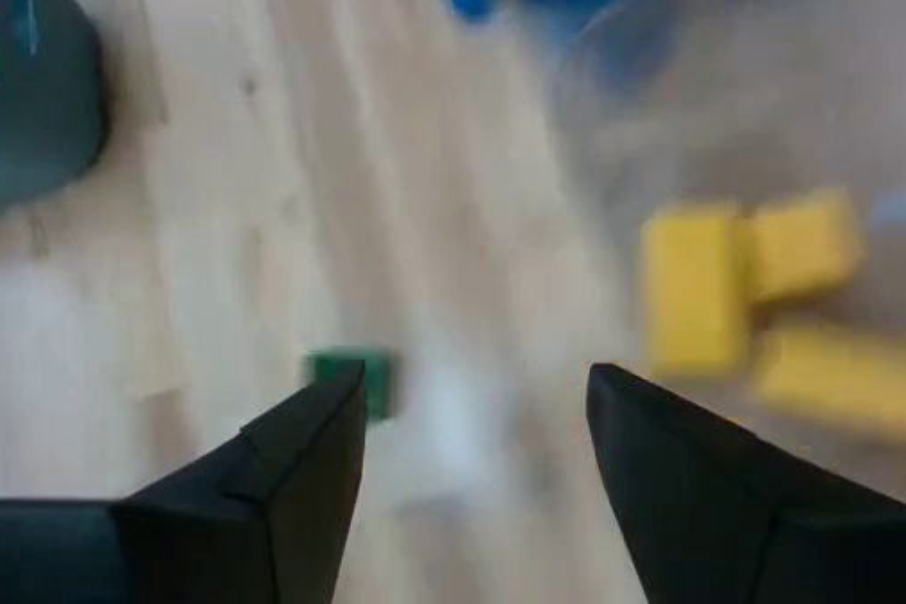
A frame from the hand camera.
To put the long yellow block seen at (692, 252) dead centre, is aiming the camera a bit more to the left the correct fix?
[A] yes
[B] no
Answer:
B
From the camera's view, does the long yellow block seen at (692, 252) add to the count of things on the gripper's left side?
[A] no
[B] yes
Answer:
A
